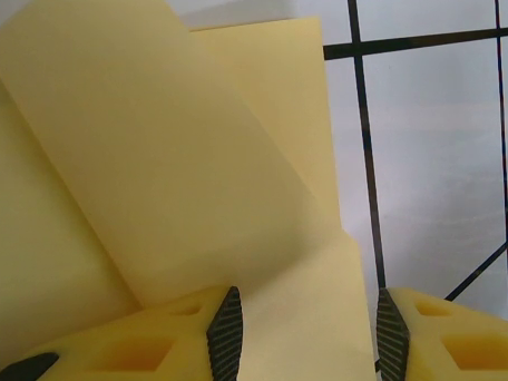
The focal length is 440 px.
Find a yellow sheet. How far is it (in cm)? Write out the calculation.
Location: (188, 195)
Endpoints: (118, 268), (277, 149)
Apparent size = sqrt((277 - 118)**2 + (268 - 149)**2) = 199 px
Actual size ~ 4.0 cm
Depth = focal length * actual size / apparent size = 440 * 4.0 / 199 = 8.8 cm
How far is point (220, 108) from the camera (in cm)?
9.0
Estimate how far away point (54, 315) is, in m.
0.075
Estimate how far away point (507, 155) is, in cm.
20.7
